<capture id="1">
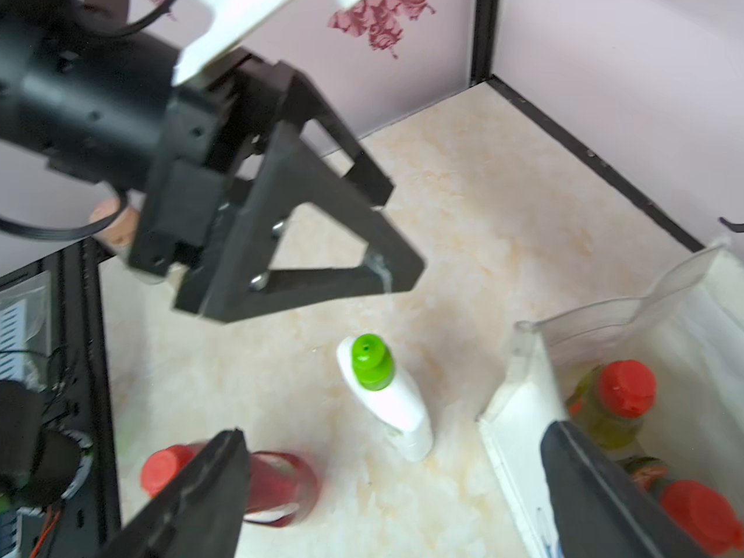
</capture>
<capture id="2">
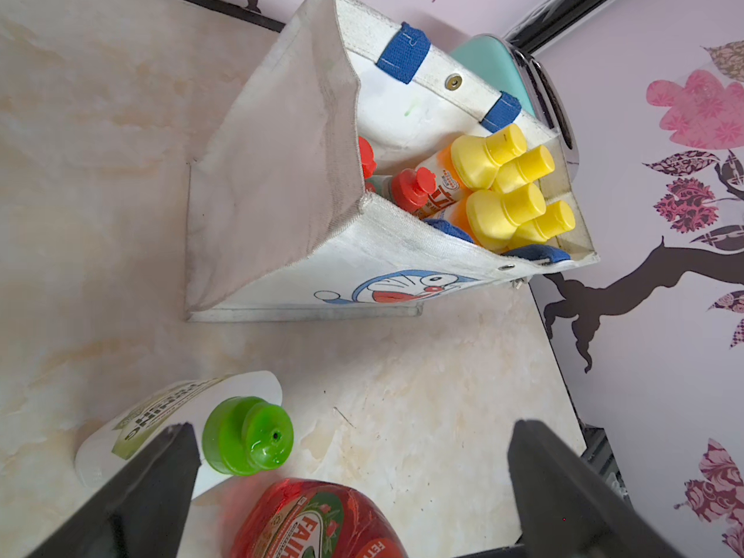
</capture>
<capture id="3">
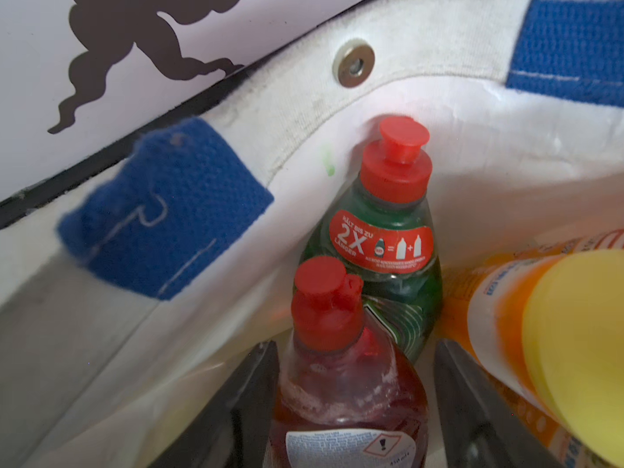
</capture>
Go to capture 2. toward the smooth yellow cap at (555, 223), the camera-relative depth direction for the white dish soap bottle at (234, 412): farther
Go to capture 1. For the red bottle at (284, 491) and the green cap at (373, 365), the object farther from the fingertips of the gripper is the red bottle.
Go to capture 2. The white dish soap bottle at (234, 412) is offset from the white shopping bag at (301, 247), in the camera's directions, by 21 mm left, 65 mm down and 65 mm back.
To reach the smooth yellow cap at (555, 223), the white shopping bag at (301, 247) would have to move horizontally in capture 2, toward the right.
